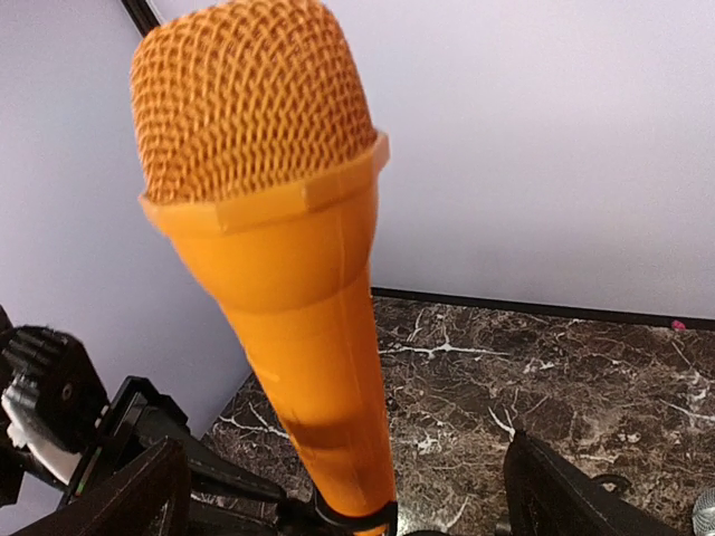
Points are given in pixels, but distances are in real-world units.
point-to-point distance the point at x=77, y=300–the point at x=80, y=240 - 9.8cm
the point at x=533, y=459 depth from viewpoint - 8.2cm
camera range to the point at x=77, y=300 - 51.7cm
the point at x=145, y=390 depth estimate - 19.2cm
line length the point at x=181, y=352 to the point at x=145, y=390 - 51.7cm
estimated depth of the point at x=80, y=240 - 51.9cm
